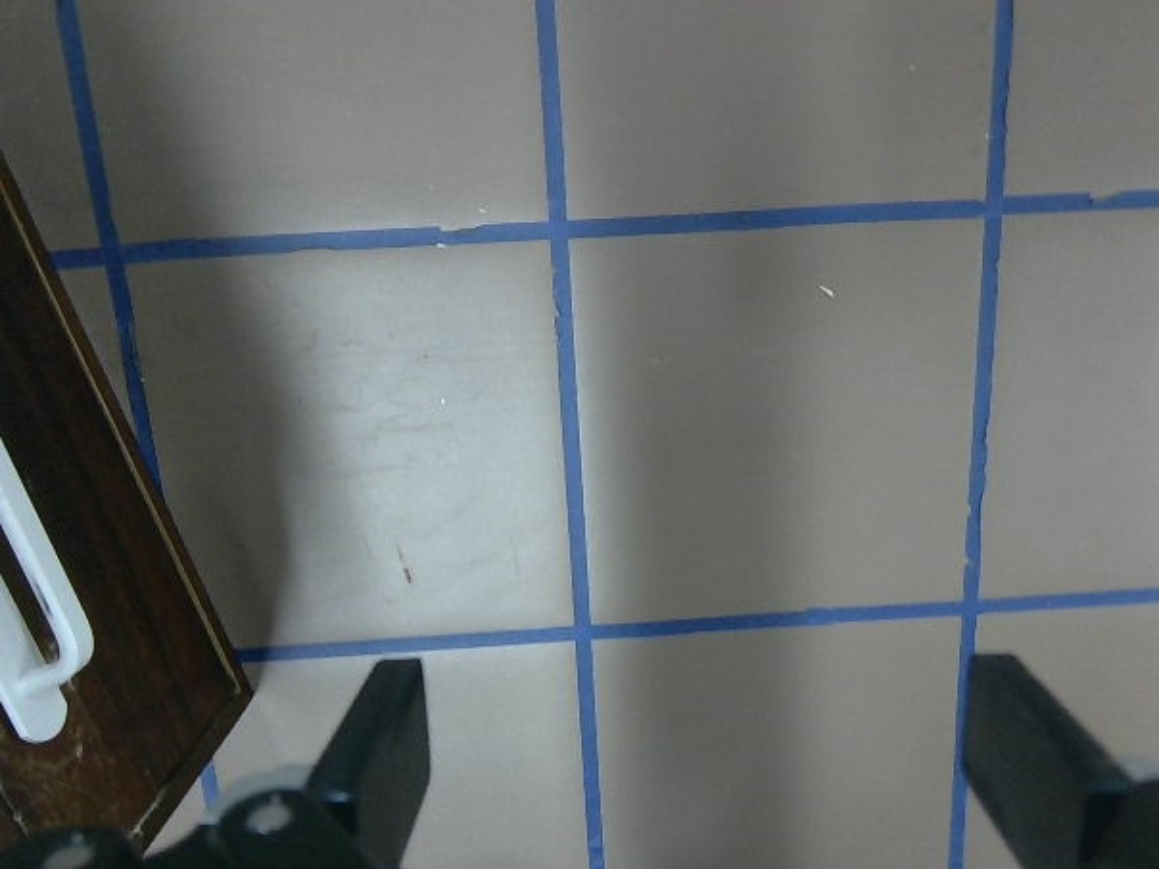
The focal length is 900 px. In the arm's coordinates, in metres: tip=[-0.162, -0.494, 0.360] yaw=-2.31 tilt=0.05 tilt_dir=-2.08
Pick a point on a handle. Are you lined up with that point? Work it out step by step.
Handle: at (31, 699)
Where the gripper would land: (633, 405)
Error right in the picture: about -0.246 m
Error up in the picture: about -0.089 m
Picture right, in the arm's axes = (cos(yaw), sin(yaw)) = (cos(-2.31), sin(-2.31)) = (-0.674, -0.739)
Picture up, in the arm's axes = (-sin(yaw), cos(yaw)) = (0.739, -0.674)
Move = error right * picture right + error up * picture up = -0.246 * (-0.674, -0.739) + (-0.089) * (0.739, -0.674) = (0.100, 0.242) m
Goal = tip + move = (-0.162, -0.494) + (0.100, 0.242) = (-0.062, -0.252) m
Length of the move = sqrt(0.100^2 + 0.242^2) = 0.262 m
Lined up (within 0.02 m)? 0.262 >= 0.02, so no
